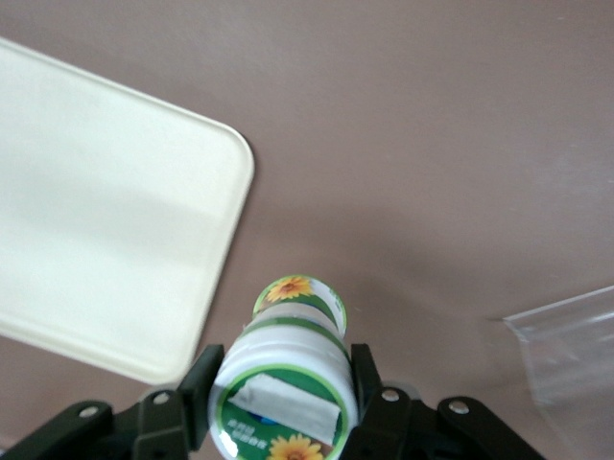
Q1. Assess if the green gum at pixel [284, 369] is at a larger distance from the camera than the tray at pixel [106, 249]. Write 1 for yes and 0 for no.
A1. 0

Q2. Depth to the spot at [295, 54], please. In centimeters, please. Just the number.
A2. 30.4

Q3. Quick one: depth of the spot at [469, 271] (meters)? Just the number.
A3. 0.347

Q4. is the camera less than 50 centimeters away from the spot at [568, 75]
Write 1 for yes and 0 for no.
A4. 1

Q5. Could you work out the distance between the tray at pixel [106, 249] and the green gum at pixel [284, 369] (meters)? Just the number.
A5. 0.293

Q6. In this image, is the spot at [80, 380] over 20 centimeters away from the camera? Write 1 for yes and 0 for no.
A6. 1

